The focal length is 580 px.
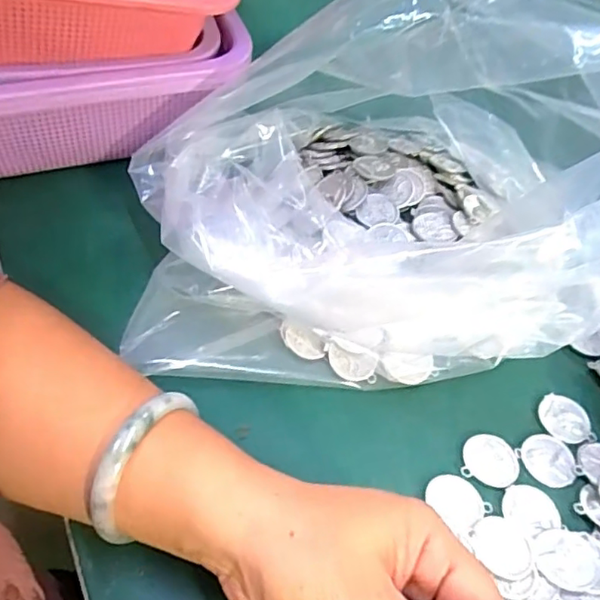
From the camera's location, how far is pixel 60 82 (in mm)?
339

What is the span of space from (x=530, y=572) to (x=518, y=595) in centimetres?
1.3

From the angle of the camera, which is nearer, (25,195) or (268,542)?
(268,542)

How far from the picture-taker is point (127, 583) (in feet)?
0.88

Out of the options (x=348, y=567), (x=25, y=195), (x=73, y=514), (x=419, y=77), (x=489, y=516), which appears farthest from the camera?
(x=25, y=195)

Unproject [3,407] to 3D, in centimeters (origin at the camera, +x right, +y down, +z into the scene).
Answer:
(-12.7, 4.6, 24.3)

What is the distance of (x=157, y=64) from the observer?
0.37 metres

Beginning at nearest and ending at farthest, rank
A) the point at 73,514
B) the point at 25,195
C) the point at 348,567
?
the point at 348,567, the point at 73,514, the point at 25,195

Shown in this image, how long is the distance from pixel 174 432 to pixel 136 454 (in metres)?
0.02

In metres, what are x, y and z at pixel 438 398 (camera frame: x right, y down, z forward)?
(0.080, 0.057, 0.352)

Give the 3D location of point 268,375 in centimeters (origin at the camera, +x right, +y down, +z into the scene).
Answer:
(-1.9, 4.3, 33.8)

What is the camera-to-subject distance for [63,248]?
38.5cm

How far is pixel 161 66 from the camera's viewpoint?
1.201ft

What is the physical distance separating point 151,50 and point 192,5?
0.171 ft

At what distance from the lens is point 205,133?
374mm

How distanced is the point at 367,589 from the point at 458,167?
34.3cm

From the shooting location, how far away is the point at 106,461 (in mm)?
235

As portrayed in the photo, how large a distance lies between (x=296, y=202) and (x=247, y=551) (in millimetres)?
224

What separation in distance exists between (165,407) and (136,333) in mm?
100

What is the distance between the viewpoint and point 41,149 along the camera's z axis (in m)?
0.38

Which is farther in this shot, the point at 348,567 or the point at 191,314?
the point at 191,314

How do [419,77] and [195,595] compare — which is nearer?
[195,595]

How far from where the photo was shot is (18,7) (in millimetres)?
300
